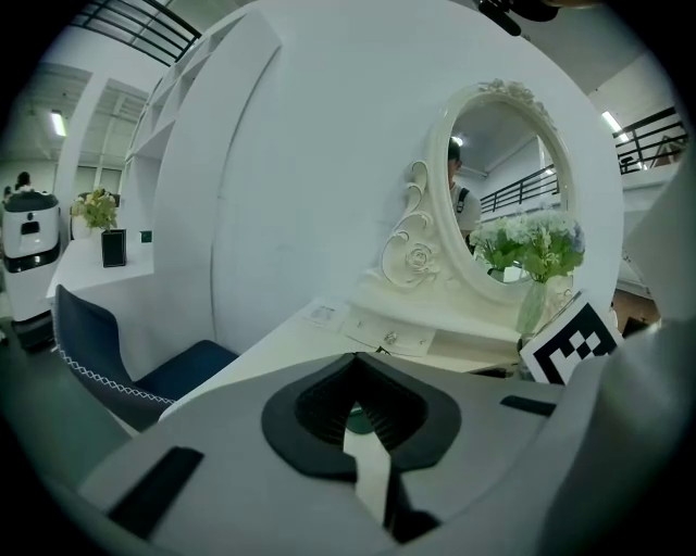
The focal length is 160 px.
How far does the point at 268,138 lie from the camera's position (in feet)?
1.428

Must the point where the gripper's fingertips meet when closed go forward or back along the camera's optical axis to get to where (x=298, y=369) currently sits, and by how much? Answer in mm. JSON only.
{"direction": "back", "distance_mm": 27}

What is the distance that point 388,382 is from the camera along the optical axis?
0.237 ft

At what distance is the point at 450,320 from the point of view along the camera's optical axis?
28.5 centimetres

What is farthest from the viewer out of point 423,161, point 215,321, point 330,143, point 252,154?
point 215,321

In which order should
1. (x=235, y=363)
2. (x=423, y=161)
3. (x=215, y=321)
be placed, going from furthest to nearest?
(x=215, y=321)
(x=423, y=161)
(x=235, y=363)

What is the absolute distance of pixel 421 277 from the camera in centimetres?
37.8

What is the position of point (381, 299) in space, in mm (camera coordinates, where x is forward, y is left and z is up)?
(341, -67, -49)

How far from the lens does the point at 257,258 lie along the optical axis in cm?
51.8

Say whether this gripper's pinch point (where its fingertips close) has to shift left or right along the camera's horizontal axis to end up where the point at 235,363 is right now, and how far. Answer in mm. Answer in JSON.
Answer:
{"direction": "left", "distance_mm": 169}

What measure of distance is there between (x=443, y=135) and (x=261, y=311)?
0.771m

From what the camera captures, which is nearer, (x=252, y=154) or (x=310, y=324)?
(x=310, y=324)

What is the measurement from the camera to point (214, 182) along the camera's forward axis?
1.540ft

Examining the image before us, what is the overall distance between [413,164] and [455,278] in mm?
292

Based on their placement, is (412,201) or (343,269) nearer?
(412,201)

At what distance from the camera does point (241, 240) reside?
52.0cm

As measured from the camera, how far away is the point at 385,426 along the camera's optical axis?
75 mm

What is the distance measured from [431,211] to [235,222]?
2.068 feet

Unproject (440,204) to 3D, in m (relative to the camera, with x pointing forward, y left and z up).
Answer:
(0.330, -0.209, 0.163)

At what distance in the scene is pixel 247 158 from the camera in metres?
0.462

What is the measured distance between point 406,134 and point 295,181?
35.0 cm

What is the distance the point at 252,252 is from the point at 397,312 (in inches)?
19.82

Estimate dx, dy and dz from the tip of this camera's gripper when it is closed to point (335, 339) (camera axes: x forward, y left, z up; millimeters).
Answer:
(202, 36, -72)

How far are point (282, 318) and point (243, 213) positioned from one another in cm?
39.9

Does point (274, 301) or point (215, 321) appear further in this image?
point (215, 321)

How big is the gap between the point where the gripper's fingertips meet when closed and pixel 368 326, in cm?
20.1

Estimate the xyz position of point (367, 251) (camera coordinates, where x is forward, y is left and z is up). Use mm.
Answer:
(441, -48, 67)
